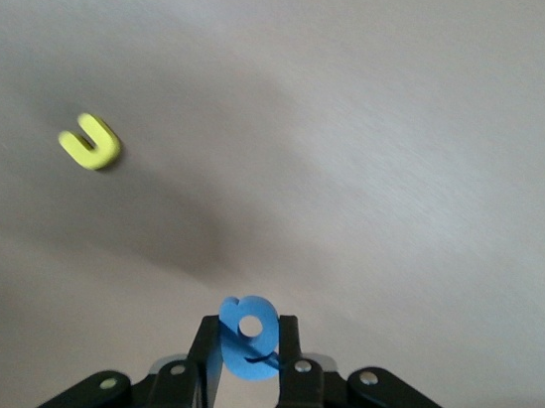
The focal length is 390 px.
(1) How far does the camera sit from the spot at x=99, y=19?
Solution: 19.4 cm
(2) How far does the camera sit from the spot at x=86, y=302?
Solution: 22.5 cm
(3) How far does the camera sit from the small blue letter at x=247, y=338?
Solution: 14.8 cm
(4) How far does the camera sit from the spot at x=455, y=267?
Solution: 22.5 cm
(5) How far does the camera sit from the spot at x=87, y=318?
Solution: 22.7 cm
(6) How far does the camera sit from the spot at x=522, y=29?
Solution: 19.9 cm
